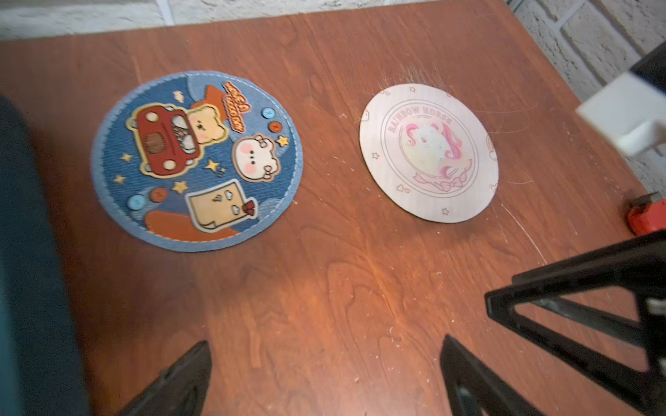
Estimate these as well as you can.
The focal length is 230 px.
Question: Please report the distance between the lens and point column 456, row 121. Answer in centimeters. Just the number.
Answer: 30.0

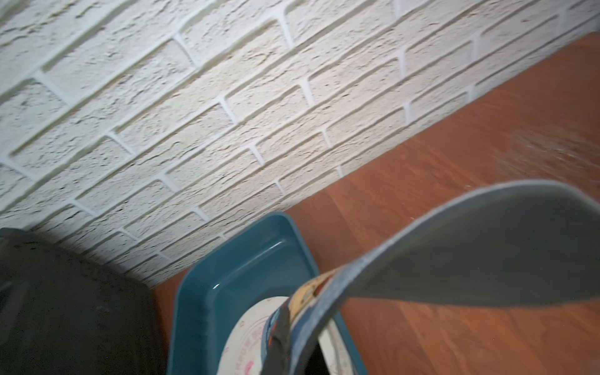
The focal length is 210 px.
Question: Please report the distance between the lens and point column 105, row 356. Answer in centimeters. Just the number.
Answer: 28.9

